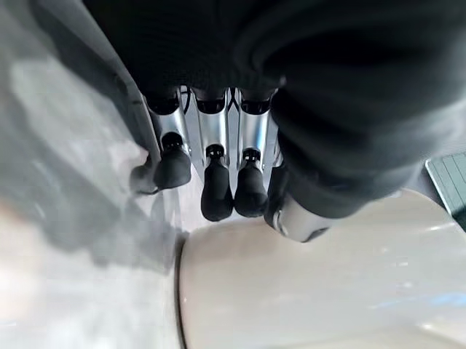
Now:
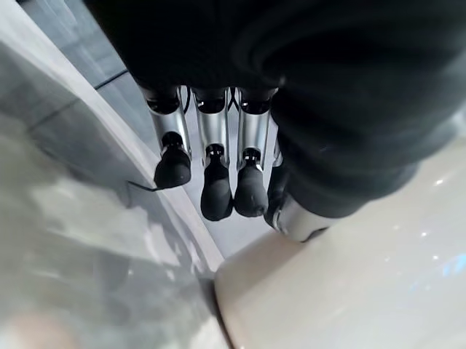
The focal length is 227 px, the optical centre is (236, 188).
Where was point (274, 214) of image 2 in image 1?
on the gripper
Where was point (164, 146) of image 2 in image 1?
on the gripper
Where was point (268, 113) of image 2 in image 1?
on the gripper
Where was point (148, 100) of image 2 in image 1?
on the gripper
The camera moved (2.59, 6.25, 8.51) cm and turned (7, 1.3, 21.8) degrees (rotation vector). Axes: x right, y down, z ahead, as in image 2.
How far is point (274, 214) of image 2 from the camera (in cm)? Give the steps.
In image 1: it moves with the camera, so can't triangulate
Depth: about 13.1 cm
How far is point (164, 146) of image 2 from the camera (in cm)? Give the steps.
In image 1: it moves with the camera, so can't triangulate
Depth: about 13.8 cm
